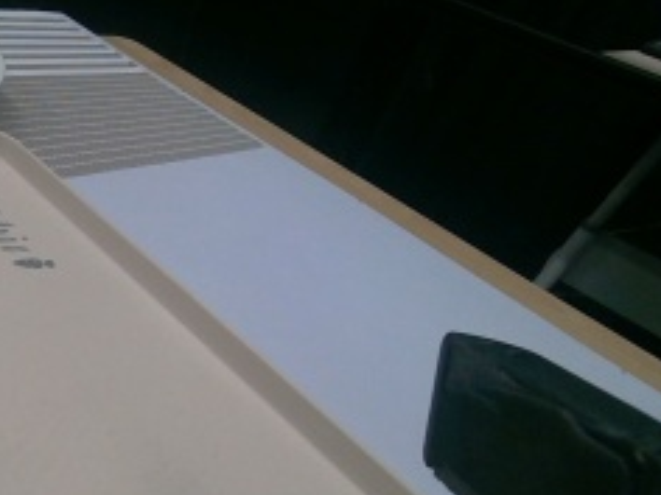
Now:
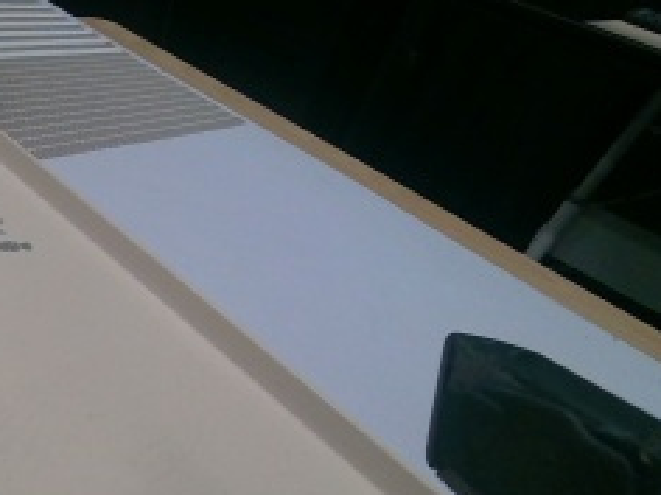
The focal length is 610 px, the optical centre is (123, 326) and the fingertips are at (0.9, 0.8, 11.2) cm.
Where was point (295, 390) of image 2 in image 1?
[301, 409]
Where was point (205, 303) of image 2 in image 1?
[218, 323]
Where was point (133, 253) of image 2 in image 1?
[150, 272]
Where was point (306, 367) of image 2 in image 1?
[312, 386]
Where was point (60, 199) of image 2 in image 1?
[80, 217]
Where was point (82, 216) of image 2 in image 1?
[103, 235]
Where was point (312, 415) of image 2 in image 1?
[316, 433]
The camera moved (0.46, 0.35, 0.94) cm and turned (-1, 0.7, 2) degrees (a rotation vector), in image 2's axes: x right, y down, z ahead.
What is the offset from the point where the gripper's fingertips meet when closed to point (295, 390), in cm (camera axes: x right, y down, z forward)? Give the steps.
In image 1: (301, 409)
Lens distortion: small
With the camera's turn undone = (301, 409) rotated by (1, -0.7, -2) degrees = (295, 392)
Disparity in y = 392 - 390 = 2 px, too small to triangulate
Estimated depth ≈ 24.0 cm
Right of the camera = (x - centre x) · depth / focal length = (295 - 123) · 24.0 / 610 = 6.8 cm
Down from the camera = (y - centre y) · depth / focal length = (390 - 326) · 24.0 / 610 = 2.5 cm
From the fingertips = (right, down, depth) - fingertips = (6.8, 2.5, 24.0) - (0.9, 0.8, 11.2) = (5.9, 1.7, 12.8) cm
Is that point where the fingertips would close? no
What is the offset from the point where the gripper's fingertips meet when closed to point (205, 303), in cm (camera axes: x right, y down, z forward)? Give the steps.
In image 1: (218, 323)
Lens distortion: small
With the camera's turn undone = (218, 323) rotated by (1, -0.7, -2) degrees = (210, 309)
Disparity in y = 309 - 303 = 6 px, too small to triangulate
Estimated depth ≈ 26.6 cm
Right of the camera = (x - centre x) · depth / focal length = (205 - 123) · 26.6 / 610 = 3.6 cm
Down from the camera = (y - centre y) · depth / focal length = (303 - 326) · 26.6 / 610 = -1.0 cm
From the fingertips = (right, down, depth) - fingertips = (3.6, -1.0, 26.6) - (0.9, 0.8, 11.2) = (2.7, -1.8, 15.4) cm
Is that point where the fingertips would close? no
